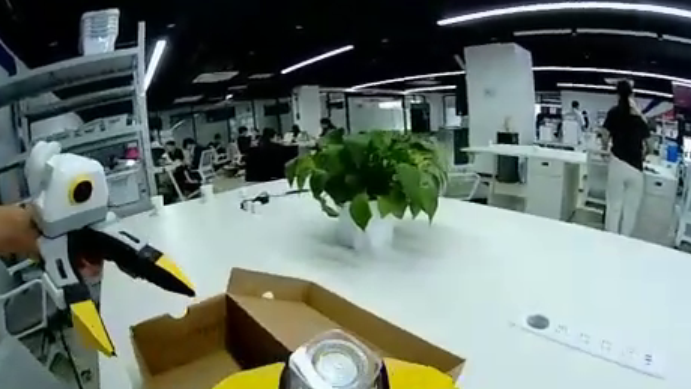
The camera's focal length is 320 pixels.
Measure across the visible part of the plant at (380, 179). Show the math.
Actual span ≈ 38.0 cm
Opposite edges: (287, 177), (445, 182)
Apparent span = √((445 - 287)² + (182 - 177)²) = 158 px
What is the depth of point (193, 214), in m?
1.315
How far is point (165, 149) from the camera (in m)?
5.627
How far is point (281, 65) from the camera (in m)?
5.605
